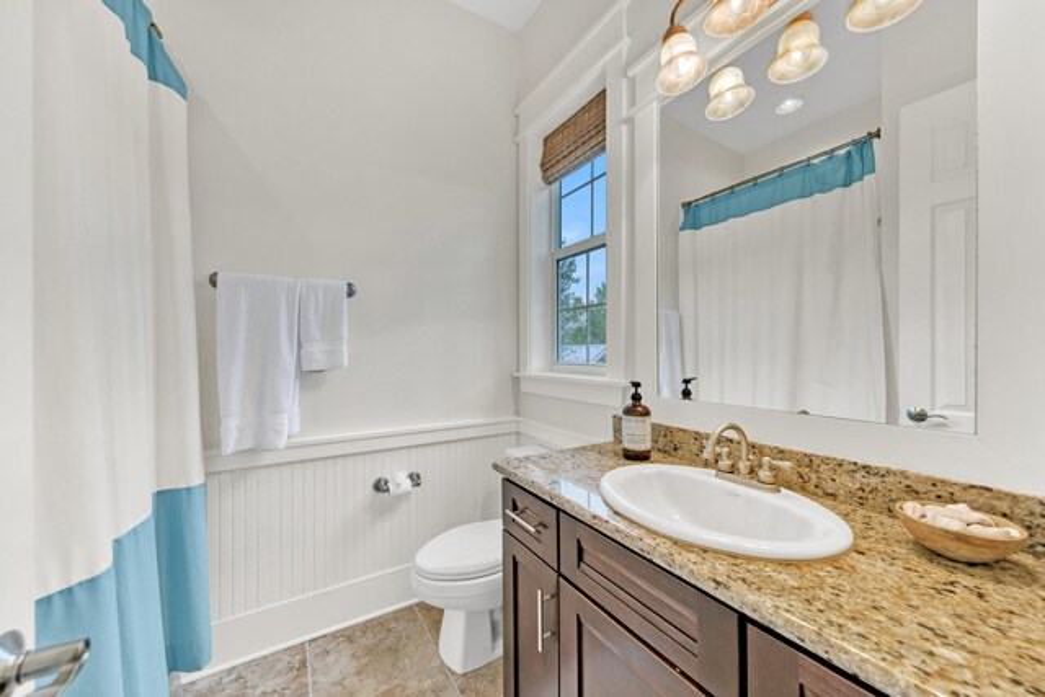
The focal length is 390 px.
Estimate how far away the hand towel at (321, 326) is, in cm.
161.2
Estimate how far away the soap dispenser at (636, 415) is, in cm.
122.4
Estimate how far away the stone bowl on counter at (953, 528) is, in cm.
62.4
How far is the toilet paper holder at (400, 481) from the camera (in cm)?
177.6
